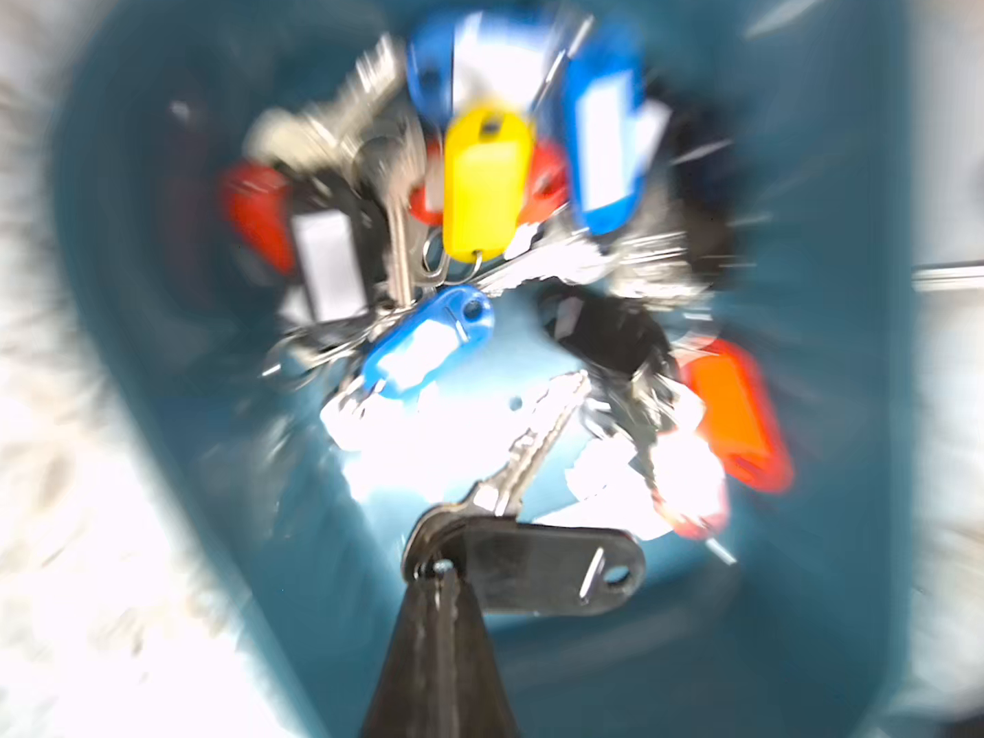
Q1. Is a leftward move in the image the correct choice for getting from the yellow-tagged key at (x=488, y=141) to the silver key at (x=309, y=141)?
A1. yes

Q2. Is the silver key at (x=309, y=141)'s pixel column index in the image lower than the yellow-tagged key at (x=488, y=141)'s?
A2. yes

